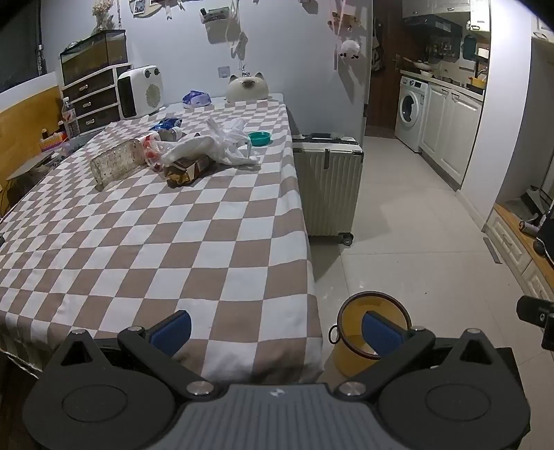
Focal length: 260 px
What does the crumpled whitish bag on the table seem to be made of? It seems to be made of thin plastic.
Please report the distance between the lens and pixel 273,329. 19.9 centimeters
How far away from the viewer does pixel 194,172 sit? 38.5 centimeters
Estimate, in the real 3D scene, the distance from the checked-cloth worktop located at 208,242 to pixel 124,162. 31.2 centimeters
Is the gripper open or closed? It is open.
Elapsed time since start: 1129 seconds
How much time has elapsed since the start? 1129 seconds have elapsed since the start.
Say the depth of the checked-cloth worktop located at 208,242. 28.1 centimeters
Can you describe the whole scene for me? This is an indoor room with a long table covered in a brown and white checked cloth, with bags and other items gathered towards its far end. To the right there is a pale floor with a bucket and a ribbed case on it, and a doorway leads to an area with white cabinets and a washing machine. Black gripper parts are visible along the bottom of the view.
